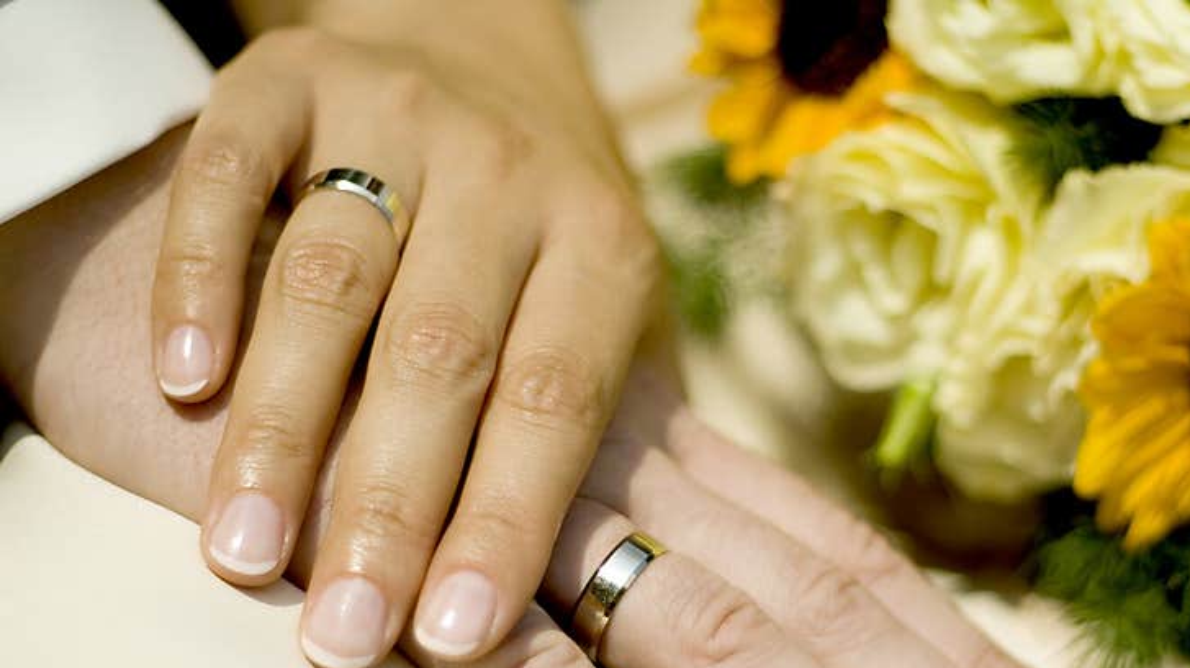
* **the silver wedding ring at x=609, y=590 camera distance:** 38.4 centimetres.
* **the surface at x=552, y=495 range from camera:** 37.8 centimetres.
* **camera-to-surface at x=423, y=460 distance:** 36.9 centimetres.
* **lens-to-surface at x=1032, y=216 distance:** 39.0 centimetres.
